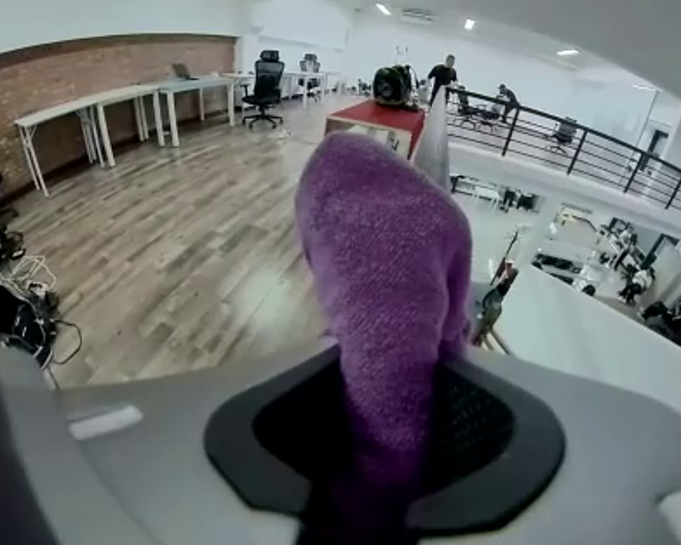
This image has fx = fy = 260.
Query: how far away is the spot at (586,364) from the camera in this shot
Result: About 4.4 ft
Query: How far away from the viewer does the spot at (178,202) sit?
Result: About 6.7 ft
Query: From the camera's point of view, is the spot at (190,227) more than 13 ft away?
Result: No
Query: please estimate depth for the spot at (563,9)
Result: About 5.0 ft
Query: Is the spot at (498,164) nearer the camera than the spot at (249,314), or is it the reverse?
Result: The spot at (249,314)
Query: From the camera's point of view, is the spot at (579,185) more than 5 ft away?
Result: Yes
